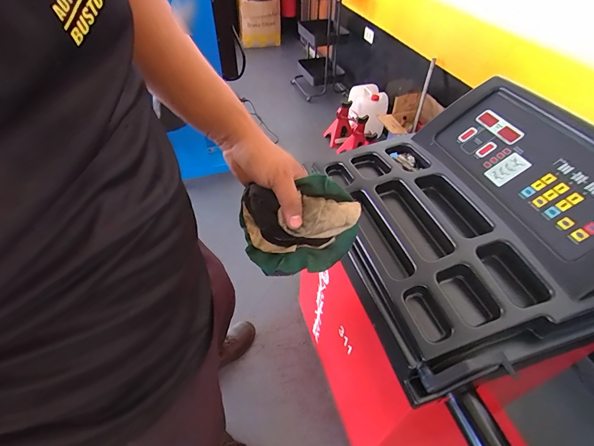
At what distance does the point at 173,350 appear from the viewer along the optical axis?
15.13 inches

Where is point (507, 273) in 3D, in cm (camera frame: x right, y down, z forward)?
(39.4, 9.4, 62.0)

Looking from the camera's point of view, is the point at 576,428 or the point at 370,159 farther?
the point at 576,428

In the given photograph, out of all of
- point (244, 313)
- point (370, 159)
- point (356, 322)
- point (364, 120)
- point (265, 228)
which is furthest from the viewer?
point (364, 120)

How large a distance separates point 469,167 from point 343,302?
632 millimetres

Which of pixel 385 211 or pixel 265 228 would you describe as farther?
pixel 385 211

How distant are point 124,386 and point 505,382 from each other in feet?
3.39

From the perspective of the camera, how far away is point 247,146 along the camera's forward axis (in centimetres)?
37.6

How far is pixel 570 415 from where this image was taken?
1.24m

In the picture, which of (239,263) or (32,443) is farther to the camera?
(239,263)

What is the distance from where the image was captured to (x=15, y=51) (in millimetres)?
153

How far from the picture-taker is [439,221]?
0.67 meters

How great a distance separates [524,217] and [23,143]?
0.75m

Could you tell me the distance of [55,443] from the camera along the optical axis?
286 mm

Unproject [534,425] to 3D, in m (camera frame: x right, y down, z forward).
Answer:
(0.937, 0.799, 1.307)

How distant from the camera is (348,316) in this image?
1174mm

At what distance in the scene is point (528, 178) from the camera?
2.203 feet

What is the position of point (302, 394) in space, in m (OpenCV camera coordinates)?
(0.020, 0.613, 1.183)

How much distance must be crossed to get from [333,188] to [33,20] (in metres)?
0.29

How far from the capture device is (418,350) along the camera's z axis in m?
0.54

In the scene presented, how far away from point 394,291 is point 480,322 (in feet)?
0.49

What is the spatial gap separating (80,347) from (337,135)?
7.175 ft

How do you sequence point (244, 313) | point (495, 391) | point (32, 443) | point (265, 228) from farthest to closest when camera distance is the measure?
point (244, 313), point (495, 391), point (265, 228), point (32, 443)
